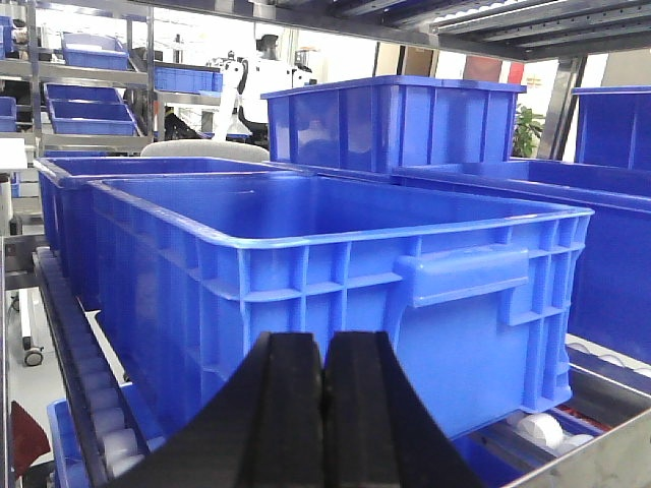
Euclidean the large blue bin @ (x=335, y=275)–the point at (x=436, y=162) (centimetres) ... 64.1
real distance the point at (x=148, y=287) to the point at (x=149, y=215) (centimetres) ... 6.1
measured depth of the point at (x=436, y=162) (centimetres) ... 87.1
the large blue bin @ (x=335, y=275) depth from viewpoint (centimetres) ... 27.6
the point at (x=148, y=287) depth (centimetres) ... 39.4
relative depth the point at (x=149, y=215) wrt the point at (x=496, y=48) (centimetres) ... -102.4
